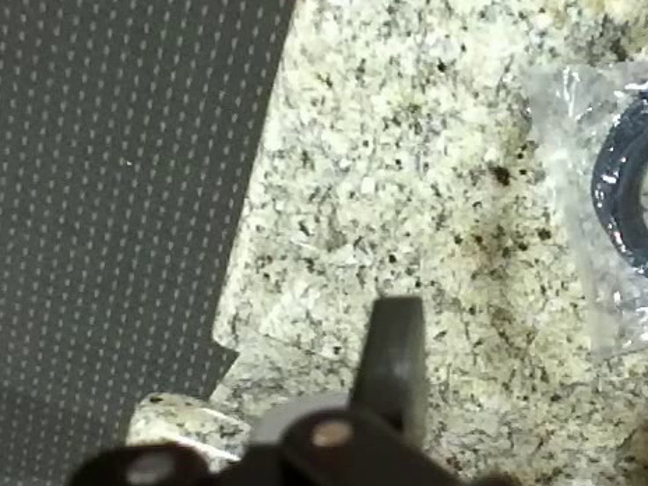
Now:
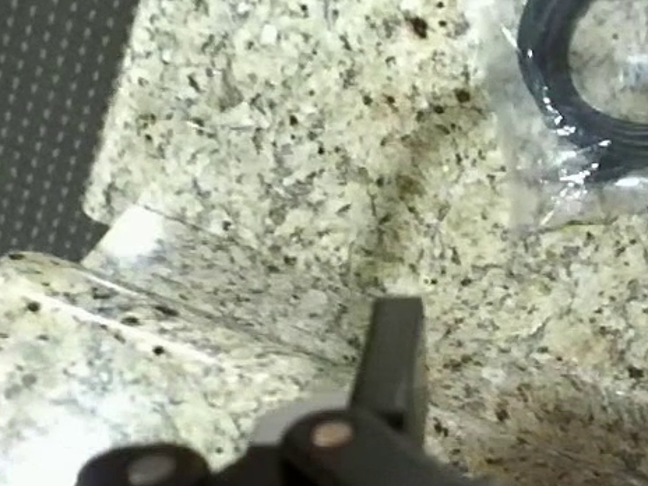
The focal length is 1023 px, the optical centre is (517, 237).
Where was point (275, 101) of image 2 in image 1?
[376, 242]
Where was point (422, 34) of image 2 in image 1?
[505, 181]
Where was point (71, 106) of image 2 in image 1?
[206, 178]
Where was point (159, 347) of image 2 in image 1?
hidden
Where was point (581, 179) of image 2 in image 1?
out of view
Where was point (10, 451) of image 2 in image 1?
out of view
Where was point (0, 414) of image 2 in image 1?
out of view
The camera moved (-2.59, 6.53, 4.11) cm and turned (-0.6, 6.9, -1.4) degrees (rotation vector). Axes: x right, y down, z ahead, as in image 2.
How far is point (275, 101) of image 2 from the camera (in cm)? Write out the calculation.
Match in image 1: (376, 242)
Lens distortion: small
Corrected for the turn = (376, 242) rotated by (0.6, -6.9, 1.4) degrees = (248, 226)
Shift in y = 226 - 101 = 125 px
Pixels from centre = 226 - 237 = -11 px
Depth = (focal length * move down - pixels from centre * move ahead) / shift = (1023 * 6.53 - (-11) * 4.11) / 125 = (6680.19 - (-45.21)) / 125 = 6725.4 / 125 = 53.8 cm
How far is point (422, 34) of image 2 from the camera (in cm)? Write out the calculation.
Match in image 1: (505, 181)
Lens distortion: small
Corrected for the turn = (505, 181) rotated by (0.6, -6.9, 1.4) degrees = (382, 168)
Shift in y = 168 - 34 = 134 px
Pixels from centre = 168 - 237 = -69 px
Depth = (focal length * move down - pixels from centre * move ahead) / shift = (1023 * 6.53 - (-69) * 4.11) / 134 = (6680.19 - (-283.59)) / 134 = 6963.78 / 134 = 52.0 cm
